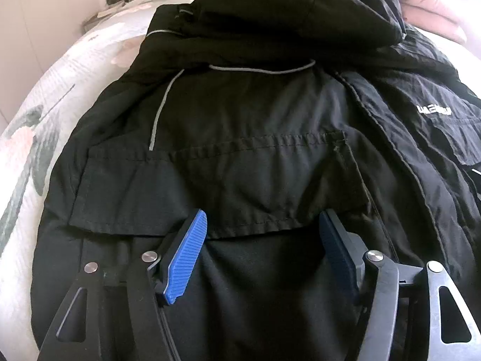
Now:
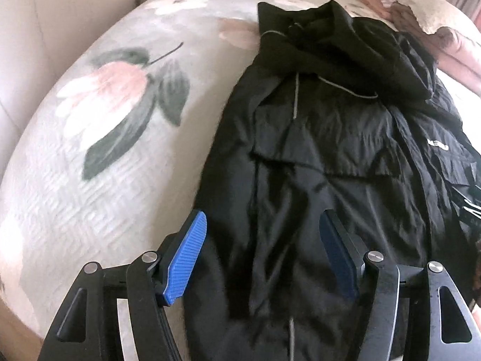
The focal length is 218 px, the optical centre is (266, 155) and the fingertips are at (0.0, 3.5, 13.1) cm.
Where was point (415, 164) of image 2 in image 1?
[403, 160]
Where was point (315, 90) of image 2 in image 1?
[192, 89]
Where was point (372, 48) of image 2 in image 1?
out of view
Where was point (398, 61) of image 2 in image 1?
out of view
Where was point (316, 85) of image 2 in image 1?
[195, 81]
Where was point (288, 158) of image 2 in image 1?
[124, 226]
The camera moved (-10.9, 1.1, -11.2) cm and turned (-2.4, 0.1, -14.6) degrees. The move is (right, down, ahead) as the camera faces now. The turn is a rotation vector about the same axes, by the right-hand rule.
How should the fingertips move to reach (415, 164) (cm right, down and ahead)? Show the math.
In image 1: (403, 160)
Lens distortion: too large to triangulate
Depth by eye ≈ 24.1 cm
Right of the camera ≈ 20.0 cm
Down from the camera ≈ 1.2 cm
From the fingertips = (right, down, depth) − fingertips = (20.0, 1.2, 24.1) − (0.0, 3.5, 13.1) = (20.0, -2.3, 11.0) cm
Between the fingers? no
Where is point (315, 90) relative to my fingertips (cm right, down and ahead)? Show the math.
In image 1: (192, 89)
Lens distortion: small
Corrected for the turn = (192, 89) rotated by (2.4, -0.1, 14.6) degrees = (211, 62)
Shift in x = 211 − 315 = -104 px
Pixels from centre = 211 − 266 = -55 px
Depth = (focal length × move right − pixels from centre × move ahead) / shift = (218 × (-10.9) − (-55) × (-11.2)) / (-104) = (-2376.2 − 616) / (-104) = -2992.2 / (-104) = 28.8 cm
Right of the camera ≈ 6.9 cm
Down from the camera ≈ -9.1 cm
From the fingertips = (right, down, depth) − fingertips = (6.9, -9.1, 28.8) − (0.0, 3.5, 13.1) = (6.9, -12.6, 15.7) cm
Between the fingers? no
